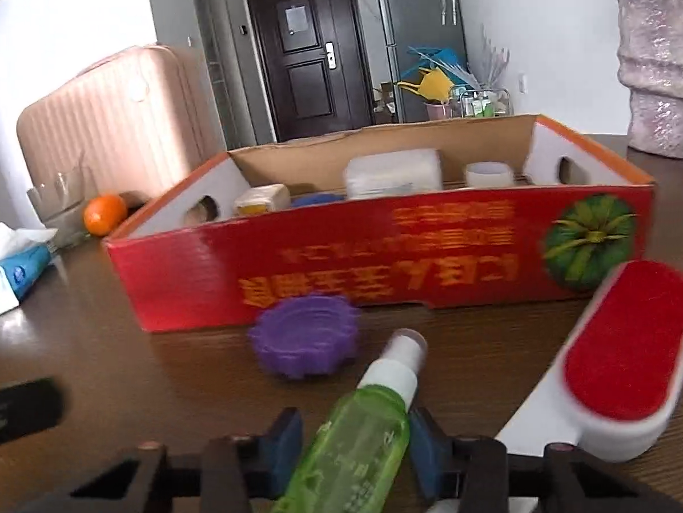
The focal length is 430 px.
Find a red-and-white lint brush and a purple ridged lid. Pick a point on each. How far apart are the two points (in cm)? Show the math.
Red-and-white lint brush: at (627, 346), depth ≈ 14.7 cm
Purple ridged lid: at (305, 342), depth ≈ 19.8 cm
Gap across the image ≈ 13.4 cm
Depth gap = 19.8 - 14.7 = 5.1 cm
Straight-line distance = √(gap across the image² + depth gap²) = √(13.4² + 5.1²) = 14.3 cm
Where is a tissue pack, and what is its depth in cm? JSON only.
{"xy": [1, 278], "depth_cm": 34.8}
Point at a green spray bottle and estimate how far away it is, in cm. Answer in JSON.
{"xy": [364, 449], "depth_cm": 11.4}
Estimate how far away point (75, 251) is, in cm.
47.5
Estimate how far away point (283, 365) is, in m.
0.196
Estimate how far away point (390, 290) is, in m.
0.230
